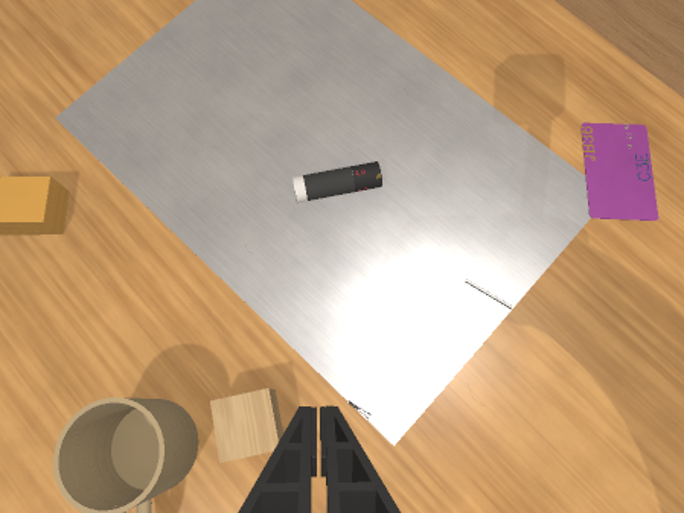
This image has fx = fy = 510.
1. Distance of the surface at (242, 366) from the lens?
Approximately 38.2 cm
2. So how far is the surface at (552, 245) from the card located at (619, 172)?
Approximately 8.7 cm
3. please estimate depth for the battery located at (337, 181)
Approximately 40.2 cm
4. Please report the distance between the lens and the mug located at (124, 458).
Approximately 35.8 cm
